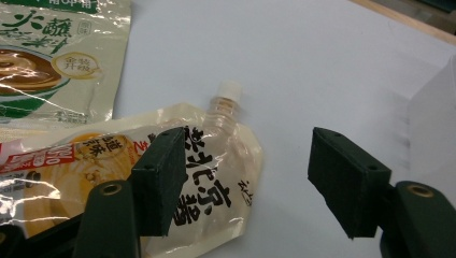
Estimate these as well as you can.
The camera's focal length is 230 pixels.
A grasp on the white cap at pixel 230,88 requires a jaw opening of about 2 cm.
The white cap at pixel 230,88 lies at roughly 19 cm from the camera.
